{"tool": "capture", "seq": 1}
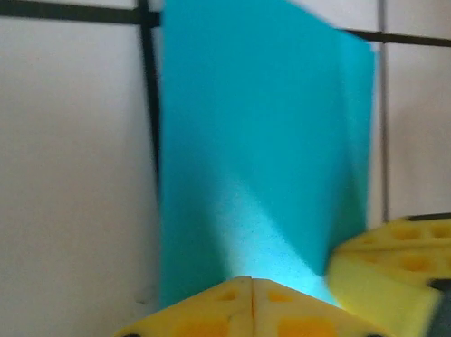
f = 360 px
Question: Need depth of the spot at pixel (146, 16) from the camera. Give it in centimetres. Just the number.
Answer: 8.9

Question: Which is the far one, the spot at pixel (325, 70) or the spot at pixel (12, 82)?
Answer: spot at pixel (325, 70)

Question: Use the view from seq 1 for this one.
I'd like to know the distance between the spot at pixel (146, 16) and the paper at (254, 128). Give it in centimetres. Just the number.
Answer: 4.3

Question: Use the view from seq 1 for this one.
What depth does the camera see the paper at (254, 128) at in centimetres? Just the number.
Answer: 10.9

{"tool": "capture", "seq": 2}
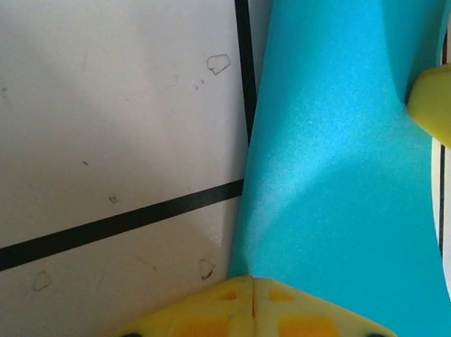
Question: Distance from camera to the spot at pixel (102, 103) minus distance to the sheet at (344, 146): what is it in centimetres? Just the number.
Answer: -3.7

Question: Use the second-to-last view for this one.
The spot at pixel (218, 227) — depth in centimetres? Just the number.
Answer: 10.5

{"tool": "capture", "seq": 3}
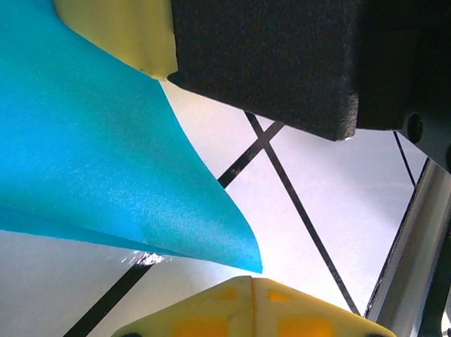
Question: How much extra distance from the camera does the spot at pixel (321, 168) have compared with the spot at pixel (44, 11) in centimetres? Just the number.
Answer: 6.9

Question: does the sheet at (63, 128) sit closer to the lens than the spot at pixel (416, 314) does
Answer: yes

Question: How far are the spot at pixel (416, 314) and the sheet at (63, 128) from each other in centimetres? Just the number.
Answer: 21.0

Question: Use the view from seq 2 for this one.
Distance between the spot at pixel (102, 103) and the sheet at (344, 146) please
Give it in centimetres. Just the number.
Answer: 7.0

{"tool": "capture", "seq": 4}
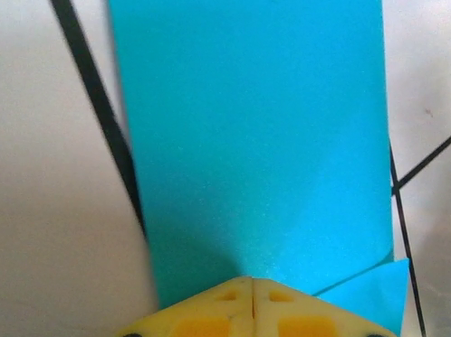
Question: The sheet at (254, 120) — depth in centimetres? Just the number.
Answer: 9.7

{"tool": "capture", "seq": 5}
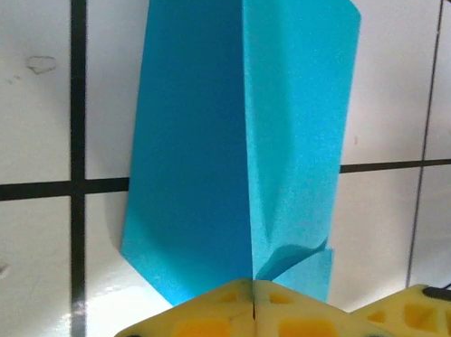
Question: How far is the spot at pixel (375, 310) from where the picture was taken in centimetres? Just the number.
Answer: 13.0

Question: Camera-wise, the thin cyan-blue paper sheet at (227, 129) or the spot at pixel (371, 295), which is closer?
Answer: thin cyan-blue paper sheet at (227, 129)

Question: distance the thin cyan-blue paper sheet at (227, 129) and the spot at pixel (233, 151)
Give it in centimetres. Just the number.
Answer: 0.7

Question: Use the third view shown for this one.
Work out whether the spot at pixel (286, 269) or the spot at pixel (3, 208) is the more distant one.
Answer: spot at pixel (286, 269)

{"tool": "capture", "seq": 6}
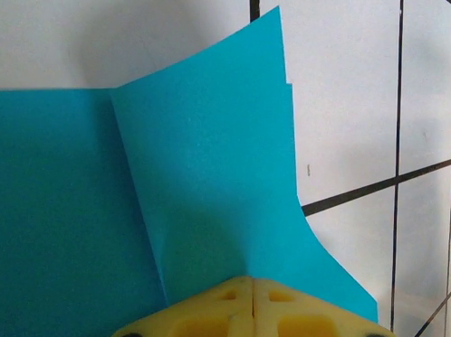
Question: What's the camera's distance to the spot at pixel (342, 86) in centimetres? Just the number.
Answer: 12.8

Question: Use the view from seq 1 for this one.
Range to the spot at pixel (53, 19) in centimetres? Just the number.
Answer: 7.8

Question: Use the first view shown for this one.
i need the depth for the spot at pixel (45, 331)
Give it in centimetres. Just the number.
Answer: 8.3

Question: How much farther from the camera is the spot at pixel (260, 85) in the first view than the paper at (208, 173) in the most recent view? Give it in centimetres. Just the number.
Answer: 3.1

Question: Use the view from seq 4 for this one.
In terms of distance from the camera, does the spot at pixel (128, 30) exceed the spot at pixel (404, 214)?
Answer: no

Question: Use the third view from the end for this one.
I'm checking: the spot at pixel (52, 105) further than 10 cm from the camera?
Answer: no

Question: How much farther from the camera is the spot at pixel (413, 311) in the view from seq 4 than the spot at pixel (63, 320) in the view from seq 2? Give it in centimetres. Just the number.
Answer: 8.6

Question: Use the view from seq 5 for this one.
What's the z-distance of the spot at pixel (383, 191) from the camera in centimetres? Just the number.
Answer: 19.0

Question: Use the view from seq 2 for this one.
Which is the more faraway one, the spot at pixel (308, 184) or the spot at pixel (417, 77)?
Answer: spot at pixel (417, 77)

